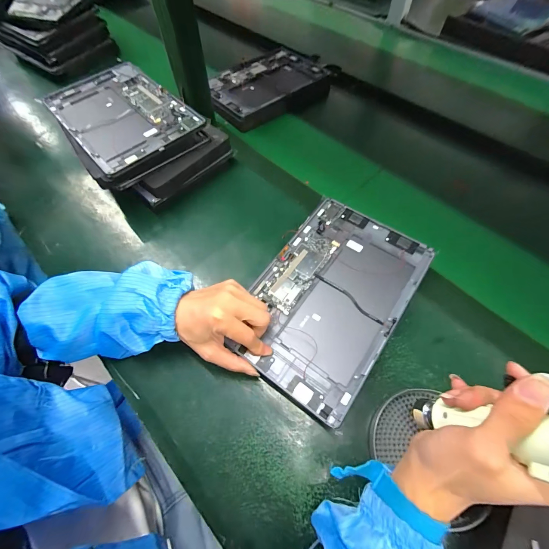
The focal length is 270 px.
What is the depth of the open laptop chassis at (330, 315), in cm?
34.0
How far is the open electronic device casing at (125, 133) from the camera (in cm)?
45.5
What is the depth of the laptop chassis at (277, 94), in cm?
61.0
